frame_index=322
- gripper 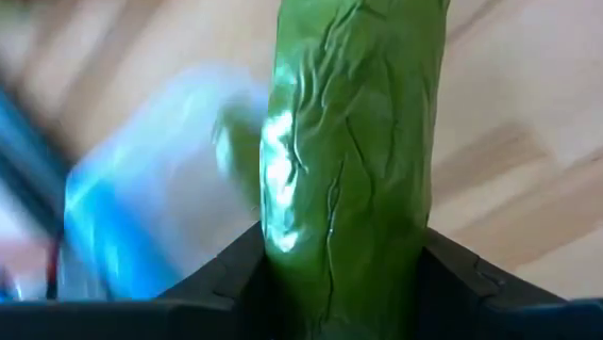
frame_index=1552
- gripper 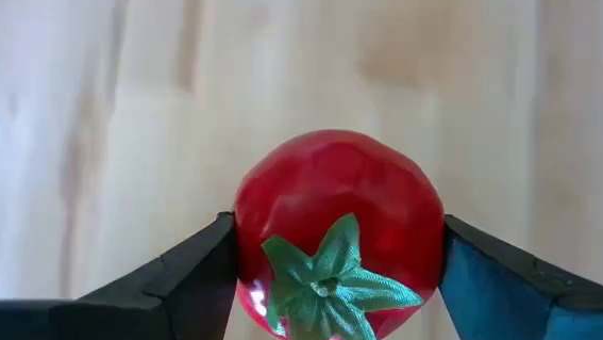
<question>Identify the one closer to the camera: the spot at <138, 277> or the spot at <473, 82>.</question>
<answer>The spot at <138, 277></answer>
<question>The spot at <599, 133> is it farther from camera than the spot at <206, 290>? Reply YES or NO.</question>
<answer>YES</answer>
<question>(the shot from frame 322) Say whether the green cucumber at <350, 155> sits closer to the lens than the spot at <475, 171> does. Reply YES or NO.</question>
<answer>YES</answer>
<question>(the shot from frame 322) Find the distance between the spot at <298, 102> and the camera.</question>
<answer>Approx. 7cm</answer>
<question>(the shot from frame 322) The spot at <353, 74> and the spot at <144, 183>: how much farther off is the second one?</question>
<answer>Approx. 22cm</answer>
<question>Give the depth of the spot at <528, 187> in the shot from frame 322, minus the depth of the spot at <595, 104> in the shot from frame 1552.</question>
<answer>4cm</answer>
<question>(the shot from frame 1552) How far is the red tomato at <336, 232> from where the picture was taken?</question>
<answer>Approx. 8cm</answer>
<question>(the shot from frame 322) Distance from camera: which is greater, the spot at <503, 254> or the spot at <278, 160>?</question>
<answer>The spot at <503, 254></answer>
